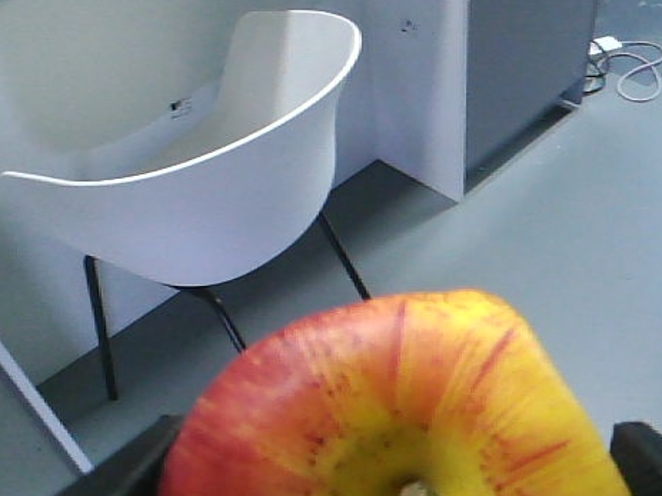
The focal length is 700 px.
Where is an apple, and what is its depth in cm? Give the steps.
Location: (398, 472)
Edge pixels: (165, 474), (618, 474)
Apparent span = 618 - 165 = 453 px
Real span ≈ 6.4 cm
Depth = focal length * real span / apparent span = 700 * 6.4 / 453 = 9.9 cm
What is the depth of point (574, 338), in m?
1.61
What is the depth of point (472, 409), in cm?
10.2
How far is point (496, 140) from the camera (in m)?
1.96
